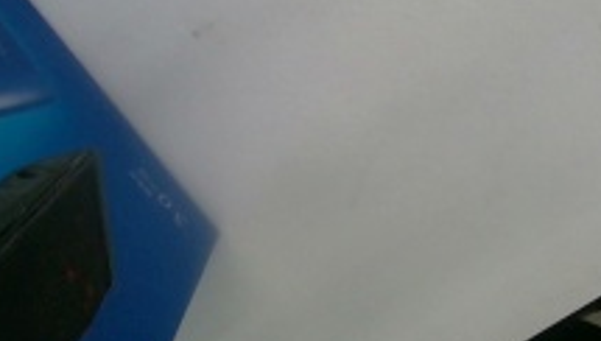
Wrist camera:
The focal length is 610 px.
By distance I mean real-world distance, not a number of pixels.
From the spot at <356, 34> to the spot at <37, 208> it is 211 millimetres.
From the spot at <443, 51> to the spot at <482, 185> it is 69 millimetres.
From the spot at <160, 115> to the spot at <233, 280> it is 90 millimetres.
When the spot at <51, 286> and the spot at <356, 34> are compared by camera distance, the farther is the spot at <356, 34>.
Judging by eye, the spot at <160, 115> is 285 millimetres from the camera.
